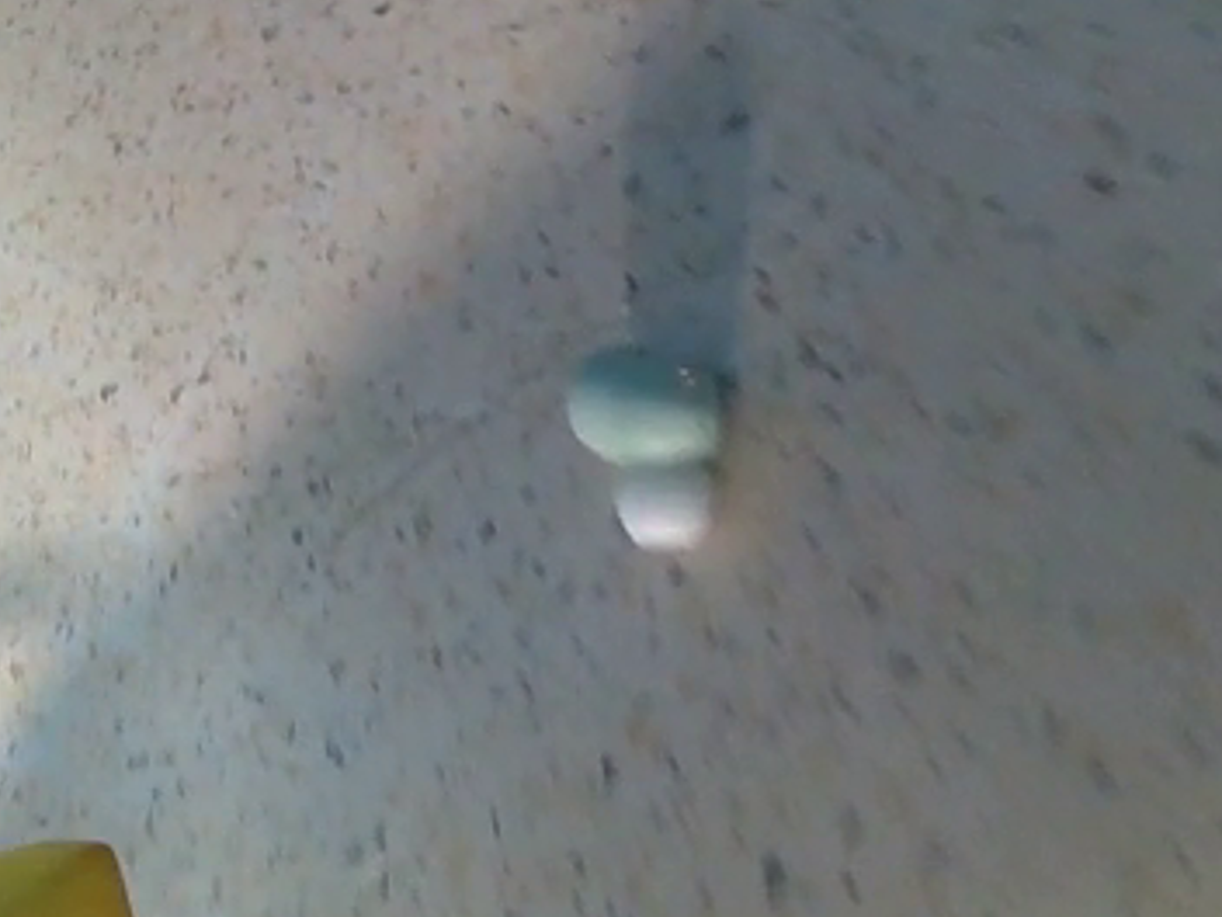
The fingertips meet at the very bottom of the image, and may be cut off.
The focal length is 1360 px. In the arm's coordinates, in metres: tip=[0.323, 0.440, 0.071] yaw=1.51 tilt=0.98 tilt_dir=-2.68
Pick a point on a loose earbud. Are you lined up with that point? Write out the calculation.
Loose earbud: at (650, 446)
Going straight down, the gripper lands at: (1037, 902)
Gap right in the picture ≈ -0.039 m
Gap up in the picture ≈ 0.053 m
Picture right, in the arm's axes = (cos(yaw), sin(yaw)) = (cos(1.51), sin(1.51)) = (0.061, 0.998)
Picture up, in the arm's axes = (-sin(yaw), cos(yaw)) = (-0.998, 0.061)
Move = gap right * picture right + gap up * picture up = -0.039 * (0.061, 0.998) + 0.053 * (-0.998, 0.061) = (-0.055, -0.036) m
Goal = tip + move = (0.323, 0.440) + (-0.055, -0.036) = (0.268, 0.404) m
Length of the move = sqrt((-0.055)^2 + (-0.036)^2) = 0.066 m
Lined up (within 0.02 m)? 0.066 >= 0.02, so no
